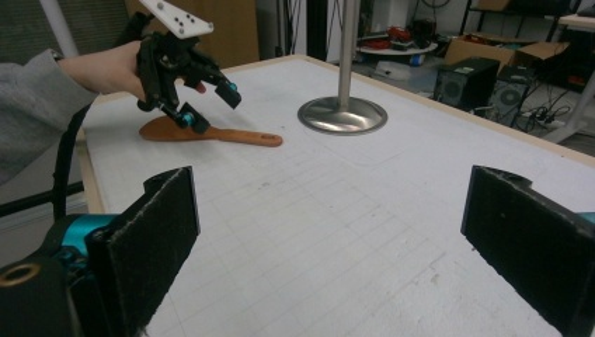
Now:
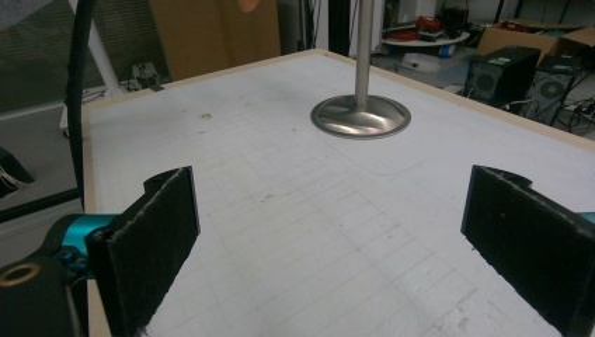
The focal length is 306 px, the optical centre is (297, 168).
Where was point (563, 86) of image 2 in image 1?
[519, 94]
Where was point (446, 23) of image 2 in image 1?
[416, 33]
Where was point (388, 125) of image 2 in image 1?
[367, 123]
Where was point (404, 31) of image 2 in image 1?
[378, 40]
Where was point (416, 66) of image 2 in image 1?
[388, 74]
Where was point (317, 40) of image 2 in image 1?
[296, 46]
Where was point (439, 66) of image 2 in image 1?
[410, 74]
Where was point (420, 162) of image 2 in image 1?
[397, 154]
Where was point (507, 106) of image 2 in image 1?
[472, 111]
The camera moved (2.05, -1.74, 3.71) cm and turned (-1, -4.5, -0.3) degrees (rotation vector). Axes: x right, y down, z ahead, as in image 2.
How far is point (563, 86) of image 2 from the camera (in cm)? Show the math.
Same point in image 1: (519, 94)
Lens distortion: small
Without the rotation = (519, 94) rotated by (1, 4.5, 0.3) degrees = (560, 85)
Shift in x = 560 - 563 = -3 px, too small to triangulate
Depth ~ 135.9 cm
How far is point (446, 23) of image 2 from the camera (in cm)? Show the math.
Same point in image 1: (416, 33)
Lens distortion: small
Without the rotation = (416, 33) rotated by (1, 4.5, 0.3) degrees = (446, 22)
Shift in y = 22 - 23 = -1 px, too small to triangulate
Depth ~ 292.3 cm
